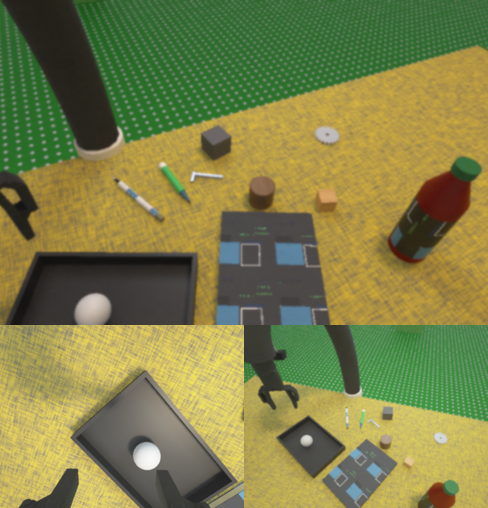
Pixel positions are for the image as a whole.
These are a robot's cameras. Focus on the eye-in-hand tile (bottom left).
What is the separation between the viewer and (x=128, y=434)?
303 mm

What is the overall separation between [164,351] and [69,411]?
0.574ft

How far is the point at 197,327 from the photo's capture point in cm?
26.1

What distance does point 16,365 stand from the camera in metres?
0.283

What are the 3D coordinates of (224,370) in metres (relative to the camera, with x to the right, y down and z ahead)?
(0.154, -0.068, 0.275)

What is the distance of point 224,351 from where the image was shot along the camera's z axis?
0.268 meters

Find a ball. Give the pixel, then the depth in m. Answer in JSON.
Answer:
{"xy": [146, 456], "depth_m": 0.267}

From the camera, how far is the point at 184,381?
28.1 cm

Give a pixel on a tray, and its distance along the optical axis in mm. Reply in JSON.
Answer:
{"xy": [159, 430], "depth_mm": 299}

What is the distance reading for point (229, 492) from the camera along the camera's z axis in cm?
32.6

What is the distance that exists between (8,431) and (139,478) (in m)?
0.241

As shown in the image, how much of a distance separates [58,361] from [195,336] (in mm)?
207

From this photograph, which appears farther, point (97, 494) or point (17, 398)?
point (97, 494)

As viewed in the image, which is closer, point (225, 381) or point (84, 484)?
point (225, 381)

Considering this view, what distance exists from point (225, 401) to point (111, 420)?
0.182m

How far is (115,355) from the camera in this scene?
0.901 feet

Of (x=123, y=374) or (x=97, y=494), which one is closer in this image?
(x=123, y=374)

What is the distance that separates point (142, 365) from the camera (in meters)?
0.277

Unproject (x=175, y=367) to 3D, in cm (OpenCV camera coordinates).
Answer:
(8.0, -7.5, 27.6)
